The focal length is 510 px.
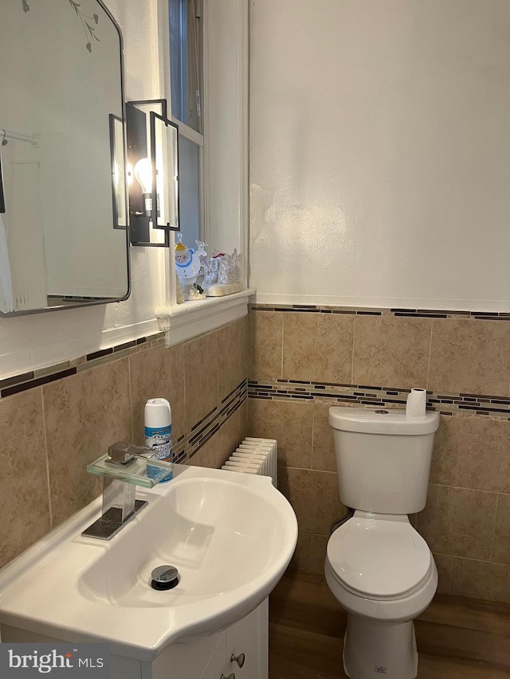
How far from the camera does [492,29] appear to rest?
1.81m

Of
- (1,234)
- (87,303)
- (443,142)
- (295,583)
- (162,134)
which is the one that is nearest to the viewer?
(1,234)

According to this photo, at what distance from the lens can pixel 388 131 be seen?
1934 mm

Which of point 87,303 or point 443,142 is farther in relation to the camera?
point 443,142

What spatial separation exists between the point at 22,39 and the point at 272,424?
172 cm

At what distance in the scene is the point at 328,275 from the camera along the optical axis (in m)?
2.08

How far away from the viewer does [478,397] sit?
201cm

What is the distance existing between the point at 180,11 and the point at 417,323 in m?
1.48

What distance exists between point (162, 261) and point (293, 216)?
86 centimetres

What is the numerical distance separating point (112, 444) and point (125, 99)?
0.79 metres

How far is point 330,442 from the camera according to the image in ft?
7.18

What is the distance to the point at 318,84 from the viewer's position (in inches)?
77.6

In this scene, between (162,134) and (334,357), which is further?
(334,357)

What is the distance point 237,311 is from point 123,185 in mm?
910

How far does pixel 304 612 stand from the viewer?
2.08m

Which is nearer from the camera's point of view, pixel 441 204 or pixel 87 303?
pixel 87 303

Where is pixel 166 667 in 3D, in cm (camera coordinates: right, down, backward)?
(-15, 56, -87)

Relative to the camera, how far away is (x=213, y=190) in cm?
209

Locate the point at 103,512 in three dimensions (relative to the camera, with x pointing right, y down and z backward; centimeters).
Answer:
(-31, 36, -105)

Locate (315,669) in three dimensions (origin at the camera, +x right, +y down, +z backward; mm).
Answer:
(218, 1179, -1814)

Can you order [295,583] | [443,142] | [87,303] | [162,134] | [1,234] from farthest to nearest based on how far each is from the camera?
1. [295,583]
2. [443,142]
3. [162,134]
4. [87,303]
5. [1,234]

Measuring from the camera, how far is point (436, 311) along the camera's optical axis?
1.99m

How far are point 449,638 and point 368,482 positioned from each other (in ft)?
2.21
